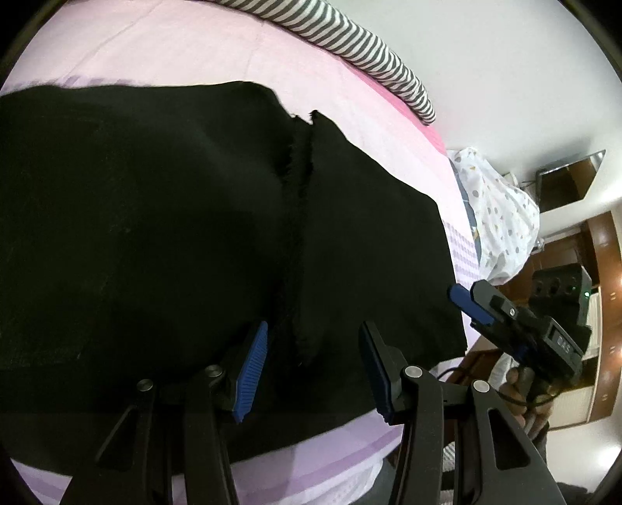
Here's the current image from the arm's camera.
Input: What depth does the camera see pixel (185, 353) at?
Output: 9.0 cm
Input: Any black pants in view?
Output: Yes
